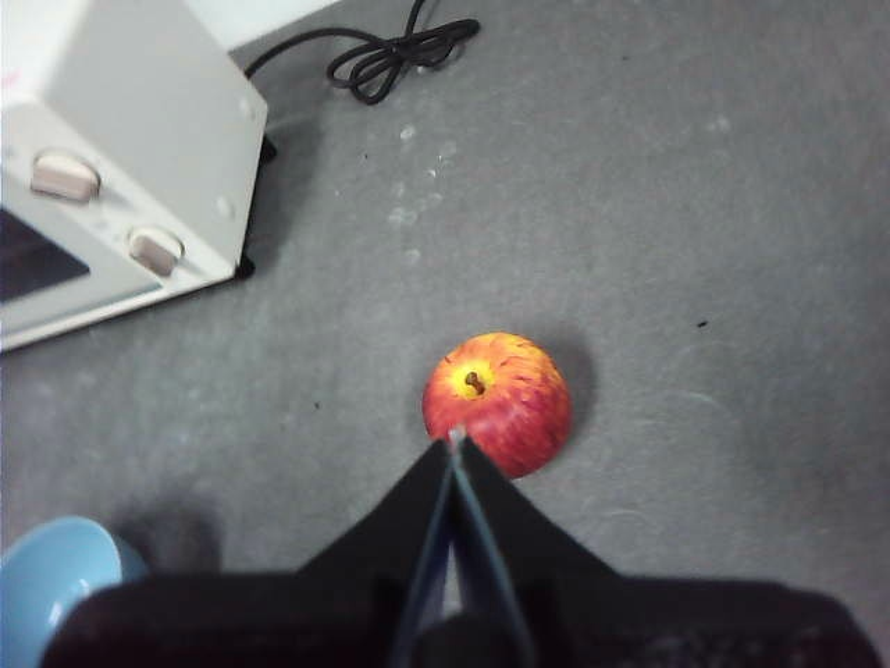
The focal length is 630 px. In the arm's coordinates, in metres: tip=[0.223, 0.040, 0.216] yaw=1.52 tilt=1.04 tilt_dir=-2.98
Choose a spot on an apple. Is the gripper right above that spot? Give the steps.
Apple: pixel (498, 398)
Spot straight below the gripper: (598, 638)
Gap right in the picture: about -0.026 m
Gap up in the picture: about 0.093 m
Picture right, in the arm's axes = (cos(yaw), sin(yaw)) = (cos(1.52), sin(1.52)) = (0.051, 0.999)
Picture up, in the arm's axes = (-sin(yaw), cos(yaw)) = (-0.999, 0.051)
Move = gap right * picture right + gap up * picture up = -0.026 * (0.051, 0.999) + 0.093 * (-0.999, 0.051) = (-0.094, -0.021) m
Goal = tip + move = (0.223, 0.040) + (-0.094, -0.021) = (0.129, 0.019) m
Length of the move = sqrt((-0.094)^2 + (-0.021)^2) = 0.096 m
Lined up (within 0.02 m)? 0.096 >= 0.02, so no
